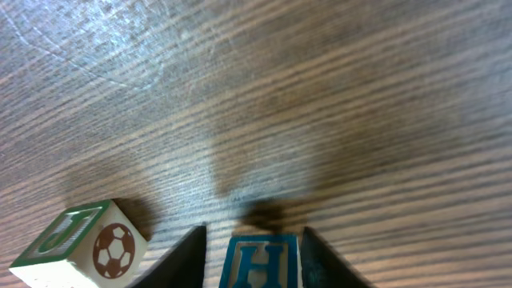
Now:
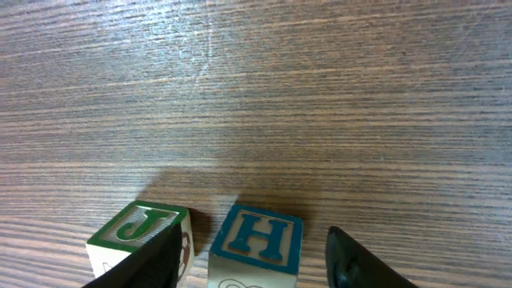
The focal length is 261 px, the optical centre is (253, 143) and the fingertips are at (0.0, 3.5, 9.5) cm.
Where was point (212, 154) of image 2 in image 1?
[96, 138]
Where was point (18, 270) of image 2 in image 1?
out of view
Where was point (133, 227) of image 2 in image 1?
[56, 236]
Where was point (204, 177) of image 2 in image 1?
[105, 164]
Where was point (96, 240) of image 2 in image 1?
[21, 261]
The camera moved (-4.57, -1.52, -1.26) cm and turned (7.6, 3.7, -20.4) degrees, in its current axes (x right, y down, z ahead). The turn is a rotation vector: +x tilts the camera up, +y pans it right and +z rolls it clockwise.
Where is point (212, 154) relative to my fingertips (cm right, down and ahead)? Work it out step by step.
Same point in image 1: (96, 138)
Lens distortion: small
With the camera's turn undone = (96, 138) rotated by (-7.6, -3.7, 20.4) degrees = (80, 113)
Disparity in x = 80 - 212 = -132 px
Pixels from centre = 80 - 253 = -173 px
Depth = (focal length * move right - pixels from centre * move ahead) / disparity = (261 * (-4.57) - (-173) * (-1.26)) / (-132) = (-1192.77 - 217.98) / (-132) = -1410.75 / (-132) = 10.7 cm
Right of the camera = (x - centre x) * depth / focal length = (212 - 253) * 10.7 / 261 = -1.7 cm
Down from the camera = (y - centre y) * depth / focal length = (154 - 143) * 10.7 / 261 = 0.5 cm
Offset = (right, down, depth) - fingertips = (-1.7, 0.5, 10.7) - (0.0, 3.5, 9.5) = (-1.7, -3.0, 1.2) cm
Would the fingertips close on that exact spot? no
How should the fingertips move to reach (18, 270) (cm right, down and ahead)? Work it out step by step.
Same point in image 1: out of view, so can't triangulate
Estimated depth ≈ 16.6 cm
Right of the camera ≈ -15.1 cm
Down from the camera ≈ 8.2 cm
Offset = (right, down, depth) - fingertips = (-15.1, 8.2, 16.6) - (0.0, 3.5, 9.5) = (-15.1, 4.7, 7.1) cm
Would the fingertips close on that exact spot? no
